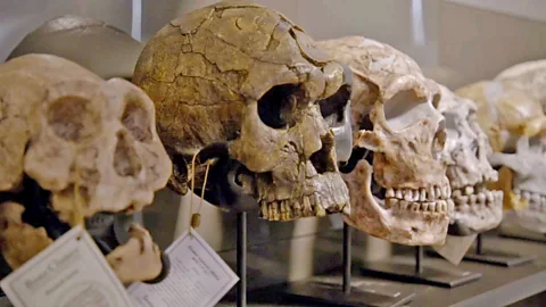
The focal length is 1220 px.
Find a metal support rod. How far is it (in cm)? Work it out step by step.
Pixel: (347, 258)
Edges: (346, 223), (347, 293)
Span in the image = sqrt((347 - 346)^2 + (293 - 223)^2) = 70 px
Physical span ≈ 7.2 cm
Distance from the camera = focal length * physical span / span in the image = 1220 * 7.2 / 70 = 125.5 cm
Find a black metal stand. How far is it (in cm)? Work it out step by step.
Pixel: (419, 273)
Edges: (362, 267), (478, 279)
Span in the image = sqrt((478 - 362)^2 + (279 - 267)^2) = 117 px
Physical span ≈ 12.7 cm
Distance from the camera = focal length * physical span / span in the image = 1220 * 12.7 / 117 = 132.4 cm
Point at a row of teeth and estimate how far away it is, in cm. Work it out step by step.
Pixel: (296, 208)
Edges: (259, 210), (348, 205)
Span in the image = sqrt((348 - 259)^2 + (210 - 205)^2) = 89 px
Physical span ≈ 7.4 cm
Distance from the camera = focal length * physical span / span in the image = 1220 * 7.4 / 89 = 101.4 cm
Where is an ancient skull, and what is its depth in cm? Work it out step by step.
Pixel: (394, 146)
Edges: (373, 41), (412, 243)
Span in the image = sqrt((412 - 373)^2 + (243 - 41)^2) = 206 px
Physical span ≈ 20.1 cm
Distance from the camera = focal length * physical span / span in the image = 1220 * 20.1 / 206 = 119.0 cm
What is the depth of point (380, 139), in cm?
116.9
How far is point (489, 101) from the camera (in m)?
1.441
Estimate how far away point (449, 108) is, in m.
1.312
